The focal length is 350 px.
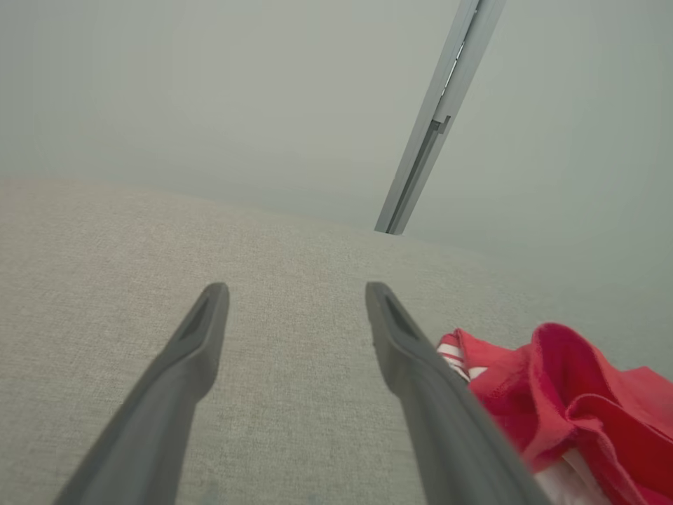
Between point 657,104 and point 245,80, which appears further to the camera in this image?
point 657,104

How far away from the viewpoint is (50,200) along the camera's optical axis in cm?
32.3

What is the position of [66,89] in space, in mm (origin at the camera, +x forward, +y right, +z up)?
(553, -480, 292)

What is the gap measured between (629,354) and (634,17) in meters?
0.613

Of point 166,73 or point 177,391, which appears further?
point 166,73

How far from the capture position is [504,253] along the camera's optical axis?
2.782ft

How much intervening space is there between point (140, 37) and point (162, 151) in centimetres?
19.5

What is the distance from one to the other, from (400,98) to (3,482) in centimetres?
68.8

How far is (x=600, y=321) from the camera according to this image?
1.316 ft

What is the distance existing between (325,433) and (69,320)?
171 mm

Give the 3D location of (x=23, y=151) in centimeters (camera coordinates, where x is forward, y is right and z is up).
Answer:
(59.7, -60.9, 19.6)

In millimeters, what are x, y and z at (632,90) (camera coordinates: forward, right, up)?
(673, 559, 307)

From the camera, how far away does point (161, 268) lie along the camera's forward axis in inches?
10.47

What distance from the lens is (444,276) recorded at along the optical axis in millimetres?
385

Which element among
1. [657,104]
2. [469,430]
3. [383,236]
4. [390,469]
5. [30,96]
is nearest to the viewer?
[469,430]

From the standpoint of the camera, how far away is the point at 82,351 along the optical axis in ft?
0.611

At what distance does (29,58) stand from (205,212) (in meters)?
0.494

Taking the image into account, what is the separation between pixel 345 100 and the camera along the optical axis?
0.629 meters

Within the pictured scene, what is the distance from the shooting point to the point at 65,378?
171 mm

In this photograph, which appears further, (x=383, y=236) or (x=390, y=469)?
(x=383, y=236)

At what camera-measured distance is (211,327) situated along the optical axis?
83 mm

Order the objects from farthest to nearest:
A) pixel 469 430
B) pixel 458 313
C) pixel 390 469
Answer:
pixel 458 313
pixel 390 469
pixel 469 430

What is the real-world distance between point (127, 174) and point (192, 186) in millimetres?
130
